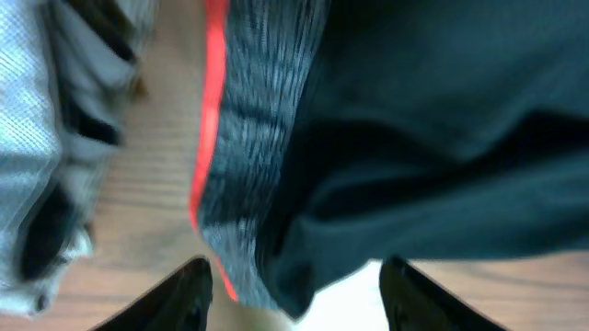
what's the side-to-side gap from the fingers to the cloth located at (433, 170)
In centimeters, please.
8.2 centimeters right or so.
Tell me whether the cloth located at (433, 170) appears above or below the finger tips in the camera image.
The cloth located at (433, 170) appears above the finger tips in the camera image.
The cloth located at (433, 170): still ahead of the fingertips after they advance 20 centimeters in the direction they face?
No.
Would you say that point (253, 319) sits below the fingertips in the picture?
Yes.
